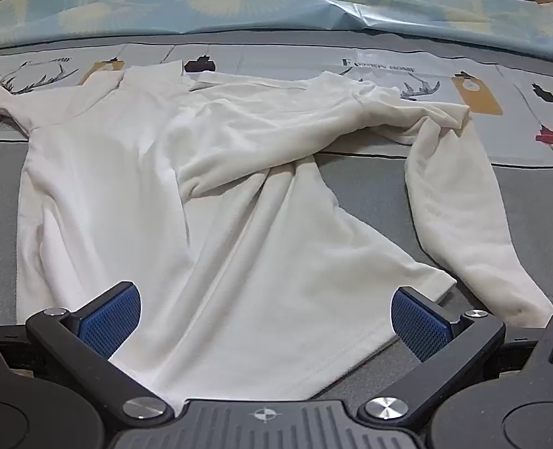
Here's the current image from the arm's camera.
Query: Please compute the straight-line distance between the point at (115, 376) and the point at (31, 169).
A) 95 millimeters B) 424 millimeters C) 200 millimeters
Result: B
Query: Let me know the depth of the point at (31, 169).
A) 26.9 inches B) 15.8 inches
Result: B
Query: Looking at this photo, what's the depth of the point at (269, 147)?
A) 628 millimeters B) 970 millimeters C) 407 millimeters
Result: C
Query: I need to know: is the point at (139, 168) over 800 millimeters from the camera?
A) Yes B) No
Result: B
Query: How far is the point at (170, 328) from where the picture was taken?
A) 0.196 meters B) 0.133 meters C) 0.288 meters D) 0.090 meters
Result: C
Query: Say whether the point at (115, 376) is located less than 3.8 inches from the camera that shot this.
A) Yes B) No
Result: A
